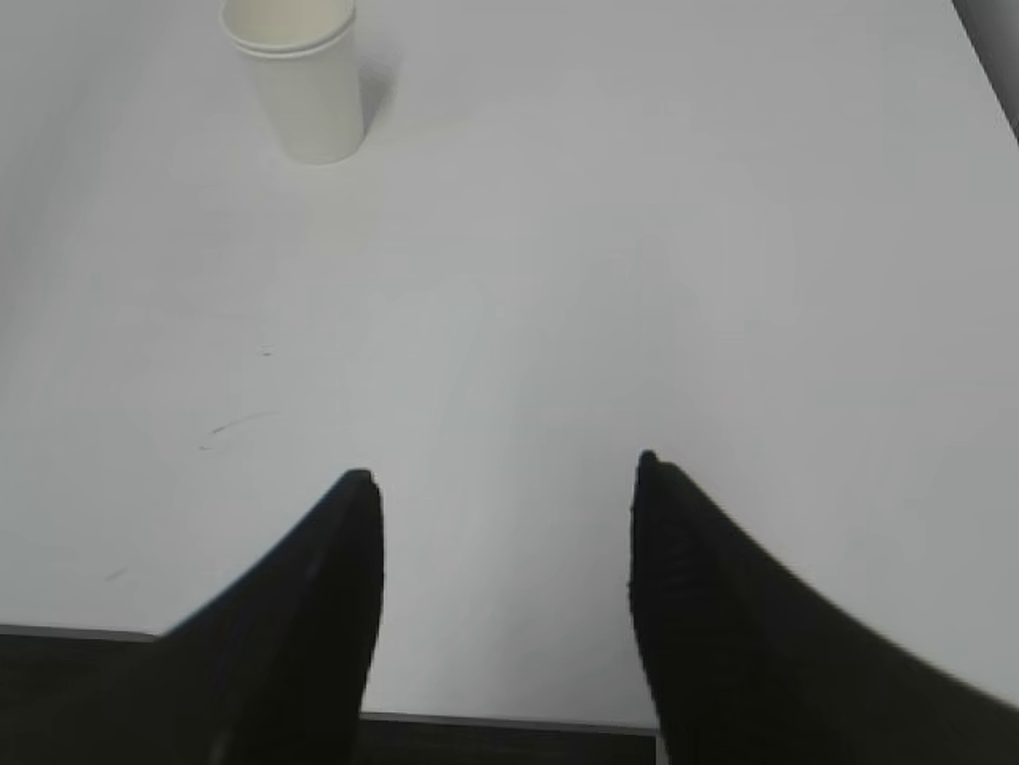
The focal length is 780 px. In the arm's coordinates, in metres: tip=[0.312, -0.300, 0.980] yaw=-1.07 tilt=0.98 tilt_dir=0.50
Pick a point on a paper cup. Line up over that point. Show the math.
Paper cup: at (327, 110)
Spot straight below the gripper: (500, 714)
Error right in the picture: about -0.095 m
Error up in the picture: about 0.314 m
Picture right, in the arm's axes = (cos(yaw), sin(yaw)) = (cos(-1.07), sin(-1.07)) = (0.480, -0.877)
Picture up, in the arm's axes = (-sin(yaw), cos(yaw)) = (0.877, 0.480)
Move = error right * picture right + error up * picture up = -0.095 * (0.480, -0.877) + 0.314 * (0.877, 0.480) = (0.230, 0.234) m
Target = tip + move = (0.312, -0.300) + (0.230, 0.234) = (0.542, -0.066) m
Distance to move = sqrt(0.230^2 + 0.234^2) = 0.328 m
Lined up already (within 0.02 m)? 0.328 >= 0.02, so no
